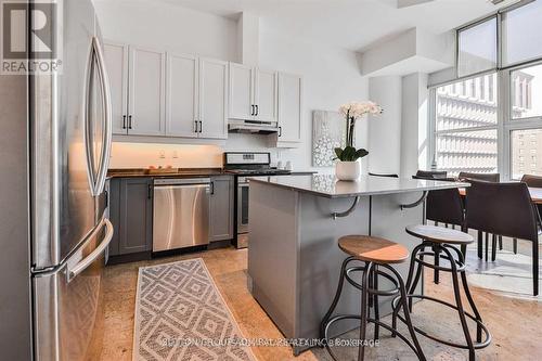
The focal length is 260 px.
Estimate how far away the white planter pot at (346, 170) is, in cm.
200.0
